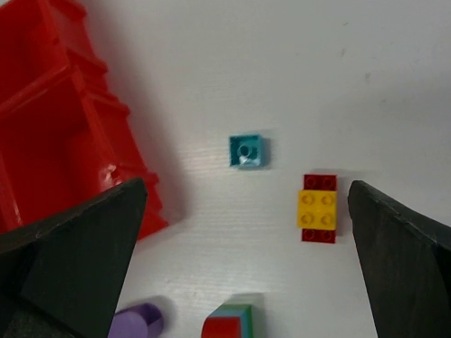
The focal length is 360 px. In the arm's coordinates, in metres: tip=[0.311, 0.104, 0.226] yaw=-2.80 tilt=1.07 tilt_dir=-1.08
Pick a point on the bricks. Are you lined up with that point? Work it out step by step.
Bricks: at (317, 207)
Where the gripper would land, going straight down: (305, 198)
Gap right in the image ≈ 0.010 m
Gap up in the image ≈ -0.008 m
Image right, in the arm's axes = (cos(yaw), sin(yaw)) = (cos(-2.80), sin(-2.80)) = (-0.942, -0.335)
Image up, in the arm's axes = (-sin(yaw), cos(yaw)) = (0.335, -0.942)
Move = gap right × image right + gap up × image up = 0.010 × (-0.942, -0.335) + (-0.008) × (0.335, -0.942) = (-0.012, 0.004) m
New position = tip + move = (0.311, 0.104) + (-0.012, 0.004) = (0.299, 0.108) m
Length of the move = √((-0.012)² + 0.004²) = 0.013 m
Lined up (within 0.02 m)? 0.013 < 0.02, so yes
